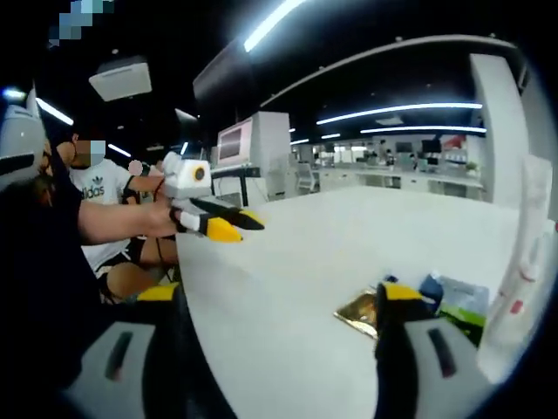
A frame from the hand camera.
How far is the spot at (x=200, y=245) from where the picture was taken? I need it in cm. Approx. 40.8 cm
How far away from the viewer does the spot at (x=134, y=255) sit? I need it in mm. Approx. 646 mm
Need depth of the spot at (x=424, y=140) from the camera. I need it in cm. Approx. 347.6 cm
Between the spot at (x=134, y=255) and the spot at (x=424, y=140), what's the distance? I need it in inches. Approx. 225.0 in
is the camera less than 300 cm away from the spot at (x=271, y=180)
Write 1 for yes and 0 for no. 0
